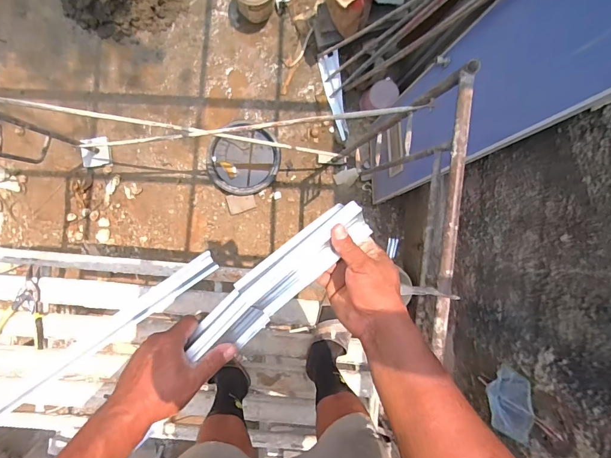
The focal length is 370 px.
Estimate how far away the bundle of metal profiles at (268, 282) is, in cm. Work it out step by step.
Opposite edges: (188, 359), (362, 208)
True size ≈ 26.6 cm
Size in pixels = √((362 − 188)² + (359 − 208)²) = 230 px
Distance = focal length × true size / size in pixels = 370 × 26.6 / 230 = 42.8 cm
